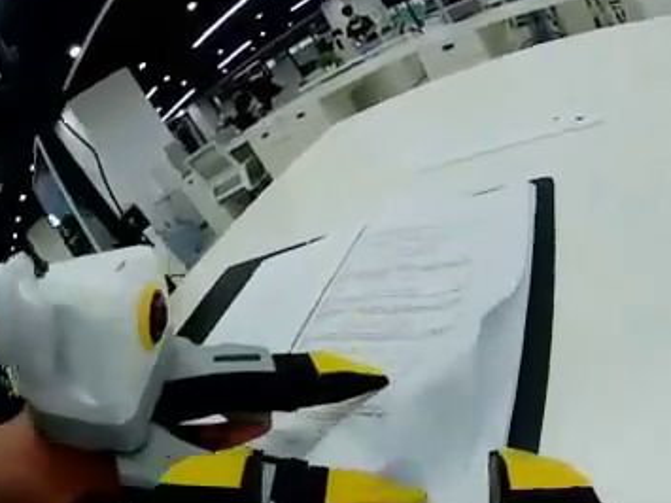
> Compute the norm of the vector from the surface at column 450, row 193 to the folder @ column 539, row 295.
20.1 cm
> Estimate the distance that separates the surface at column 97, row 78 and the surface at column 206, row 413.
551.9 cm
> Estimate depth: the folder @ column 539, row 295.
22.2 cm
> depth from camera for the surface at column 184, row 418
18.6 cm
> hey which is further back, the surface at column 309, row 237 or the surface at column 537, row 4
The surface at column 537, row 4
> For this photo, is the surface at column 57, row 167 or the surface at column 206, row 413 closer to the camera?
The surface at column 206, row 413
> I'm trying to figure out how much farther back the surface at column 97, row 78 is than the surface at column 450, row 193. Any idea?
375.5 cm
